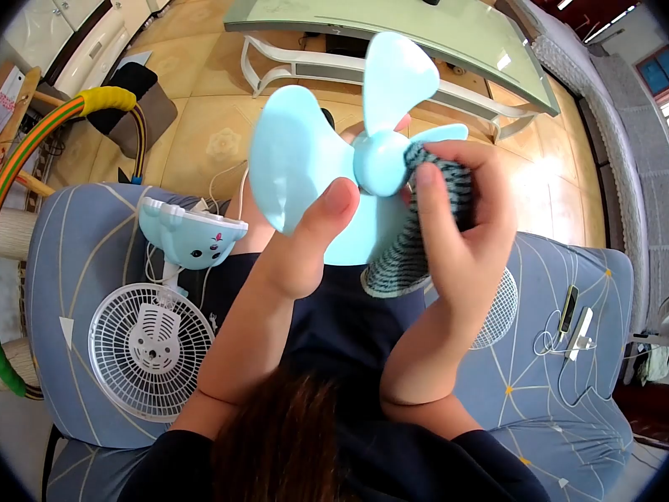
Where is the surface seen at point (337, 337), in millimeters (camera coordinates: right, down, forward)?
(4, 129, 370)

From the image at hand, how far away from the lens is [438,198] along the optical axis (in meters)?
0.138

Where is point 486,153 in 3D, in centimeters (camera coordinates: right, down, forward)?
(8.9, -5.7, 12.4)

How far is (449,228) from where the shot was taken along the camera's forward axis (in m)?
0.139

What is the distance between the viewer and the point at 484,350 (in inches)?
19.43

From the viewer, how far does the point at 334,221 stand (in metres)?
0.110

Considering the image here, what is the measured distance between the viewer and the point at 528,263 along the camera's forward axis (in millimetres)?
514

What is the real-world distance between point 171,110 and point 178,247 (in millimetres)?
845

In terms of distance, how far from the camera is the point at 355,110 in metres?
0.939

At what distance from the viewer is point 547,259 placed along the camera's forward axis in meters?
0.528

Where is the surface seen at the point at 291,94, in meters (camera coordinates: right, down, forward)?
(-0.021, -0.076, 0.107)

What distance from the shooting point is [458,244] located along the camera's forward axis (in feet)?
0.458

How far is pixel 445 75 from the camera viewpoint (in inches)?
30.21
